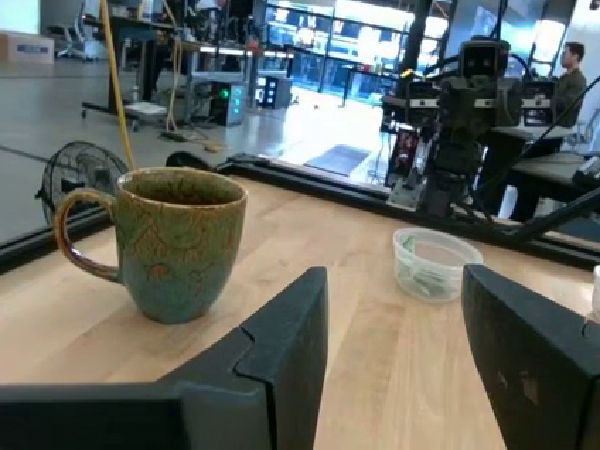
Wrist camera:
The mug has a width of 14 cm.
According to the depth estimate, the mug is 34 cm from the camera.
